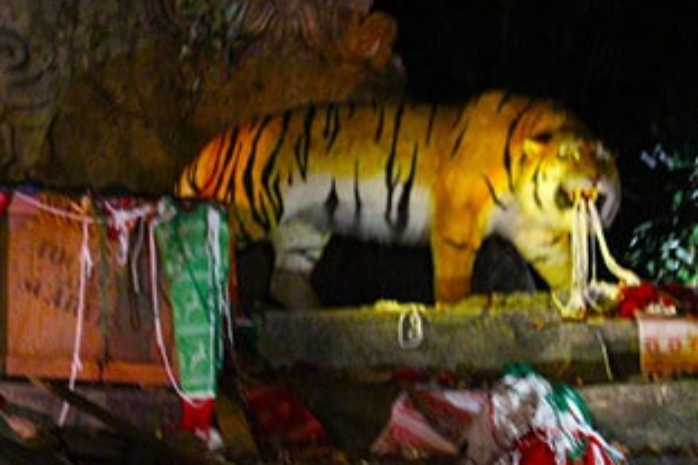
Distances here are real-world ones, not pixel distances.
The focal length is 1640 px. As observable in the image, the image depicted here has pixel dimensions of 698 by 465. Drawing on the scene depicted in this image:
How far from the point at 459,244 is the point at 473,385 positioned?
1.75 m

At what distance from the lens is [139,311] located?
21.7ft

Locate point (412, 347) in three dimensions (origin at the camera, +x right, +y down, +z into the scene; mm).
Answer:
(285, 514, 7330)

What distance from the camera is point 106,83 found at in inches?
388

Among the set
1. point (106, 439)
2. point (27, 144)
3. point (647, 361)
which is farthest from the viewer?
point (27, 144)

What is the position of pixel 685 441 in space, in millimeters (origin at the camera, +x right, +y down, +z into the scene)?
(1360, 845, 6615)

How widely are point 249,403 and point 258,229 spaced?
2.13 metres

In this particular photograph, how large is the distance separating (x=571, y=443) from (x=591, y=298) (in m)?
1.87

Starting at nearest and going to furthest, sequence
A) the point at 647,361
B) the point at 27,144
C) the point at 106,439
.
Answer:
1. the point at 106,439
2. the point at 647,361
3. the point at 27,144

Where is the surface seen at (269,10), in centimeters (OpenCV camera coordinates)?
(-49, -136, 996)

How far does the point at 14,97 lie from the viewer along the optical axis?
9774 mm

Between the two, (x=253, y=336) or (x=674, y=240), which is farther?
(x=674, y=240)

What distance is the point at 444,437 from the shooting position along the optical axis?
20.7ft

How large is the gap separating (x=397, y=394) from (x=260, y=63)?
3.74 meters

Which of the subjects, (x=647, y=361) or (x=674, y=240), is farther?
(x=674, y=240)

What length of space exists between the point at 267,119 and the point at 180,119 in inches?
50.4

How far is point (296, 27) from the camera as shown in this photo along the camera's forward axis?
9980mm

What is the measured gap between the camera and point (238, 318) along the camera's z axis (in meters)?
7.37

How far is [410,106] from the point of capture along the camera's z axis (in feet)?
28.1

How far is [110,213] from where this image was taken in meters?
6.62

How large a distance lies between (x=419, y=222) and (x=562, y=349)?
1420 millimetres

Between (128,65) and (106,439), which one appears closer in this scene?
(106,439)

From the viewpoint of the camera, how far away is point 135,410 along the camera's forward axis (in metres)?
6.48
